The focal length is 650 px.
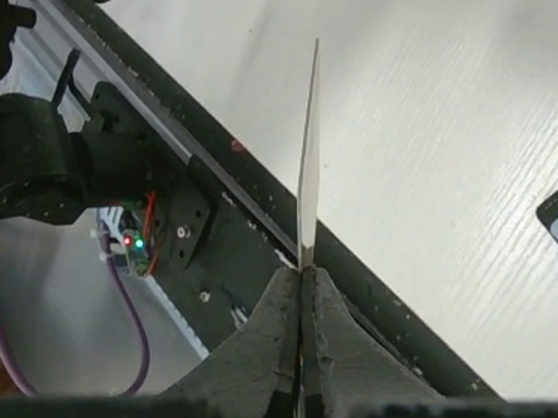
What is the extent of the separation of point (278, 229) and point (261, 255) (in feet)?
0.074

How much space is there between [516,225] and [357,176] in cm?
11.0

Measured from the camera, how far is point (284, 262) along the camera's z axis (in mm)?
455

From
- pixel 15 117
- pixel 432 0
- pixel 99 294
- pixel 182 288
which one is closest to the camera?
pixel 432 0

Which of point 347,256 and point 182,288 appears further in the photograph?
point 182,288

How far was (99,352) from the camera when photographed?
0.650 meters

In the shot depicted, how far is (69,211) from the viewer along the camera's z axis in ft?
1.604

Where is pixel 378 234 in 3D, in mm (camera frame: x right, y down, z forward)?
(62, 16, 398)

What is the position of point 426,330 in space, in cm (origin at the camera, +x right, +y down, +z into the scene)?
(8.7, 7.1, 37.8)

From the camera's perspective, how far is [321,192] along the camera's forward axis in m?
0.430

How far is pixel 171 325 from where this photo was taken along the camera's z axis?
55.8cm

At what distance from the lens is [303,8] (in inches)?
16.99

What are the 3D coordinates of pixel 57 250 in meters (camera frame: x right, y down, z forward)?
(-0.234, 0.045, 0.700)

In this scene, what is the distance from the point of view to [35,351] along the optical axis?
2.478 feet

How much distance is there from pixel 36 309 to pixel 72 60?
29.0 cm

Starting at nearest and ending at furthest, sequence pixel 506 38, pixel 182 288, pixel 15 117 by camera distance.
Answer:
pixel 506 38 < pixel 15 117 < pixel 182 288

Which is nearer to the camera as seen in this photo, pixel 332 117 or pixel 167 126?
pixel 332 117

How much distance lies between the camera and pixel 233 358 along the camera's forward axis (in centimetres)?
9.3

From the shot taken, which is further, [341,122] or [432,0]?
[341,122]

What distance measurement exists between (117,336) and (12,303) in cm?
23.9

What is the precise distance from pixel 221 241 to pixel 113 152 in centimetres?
11.6

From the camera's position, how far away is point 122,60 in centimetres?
59.4

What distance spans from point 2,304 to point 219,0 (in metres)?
0.521
